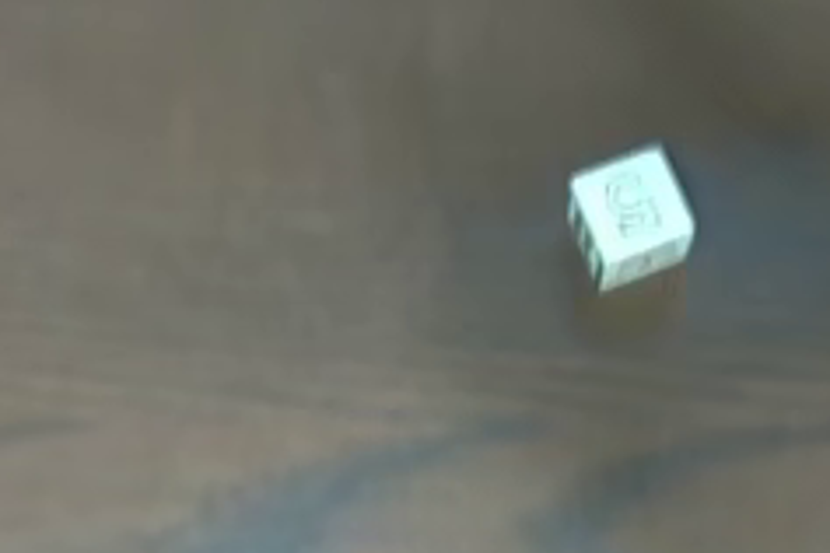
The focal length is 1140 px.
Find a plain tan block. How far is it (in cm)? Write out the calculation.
Location: (632, 218)
Edge pixels: (574, 239), (685, 198)
Size in the image = √((685 − 574)² + (239 − 198)²) = 118 px
Physical size ≈ 3.6 cm
Depth = focal length × physical size ÷ size in the image = 1140 × 3.6 ÷ 118 = 34.8 cm
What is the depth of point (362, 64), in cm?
38.3
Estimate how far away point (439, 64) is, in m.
0.38
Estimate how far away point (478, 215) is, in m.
0.37
